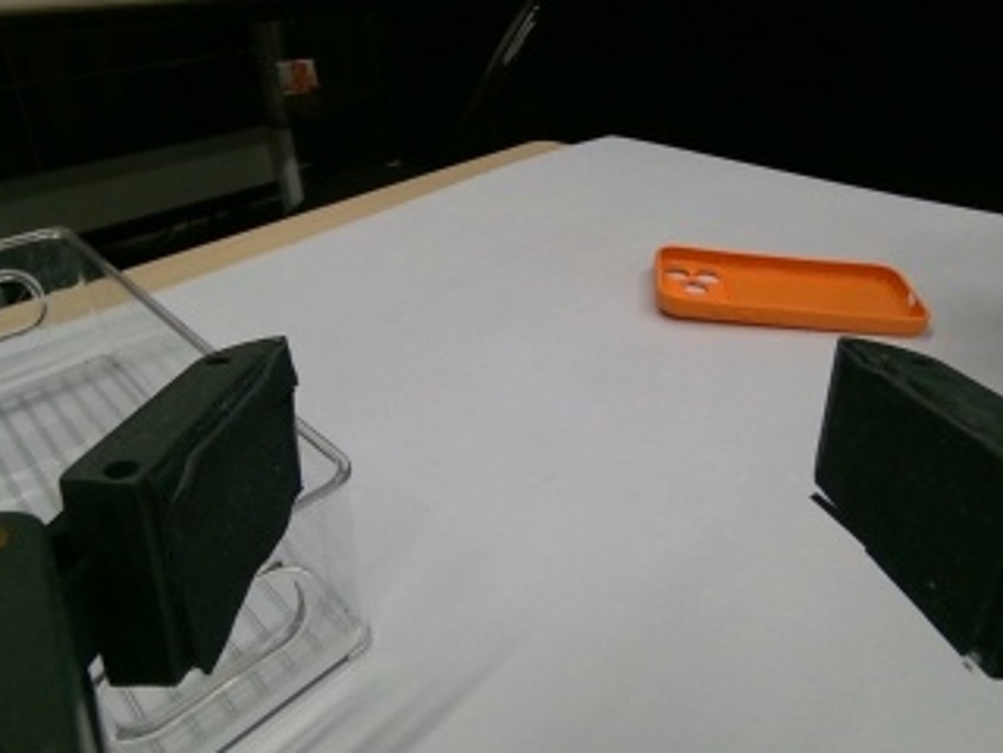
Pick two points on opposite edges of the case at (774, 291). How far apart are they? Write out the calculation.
Real span ≈ 15.7 cm
Opposite edges: (654, 280), (926, 305)
Span in pixels = √((926 - 654)² + (305 - 280)²) = 273 px
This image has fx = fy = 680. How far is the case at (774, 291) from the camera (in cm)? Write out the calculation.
Depth = focal length × real span / span in pixels = 680 × 15.7 / 273 = 39.1 cm
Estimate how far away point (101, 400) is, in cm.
33.3
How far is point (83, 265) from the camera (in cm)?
32.2
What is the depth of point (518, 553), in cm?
25.2
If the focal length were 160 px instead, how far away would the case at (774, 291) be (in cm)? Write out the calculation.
Depth = focal length × real span / span in pixels = 160 × 15.7 / 273 = 9.2 cm
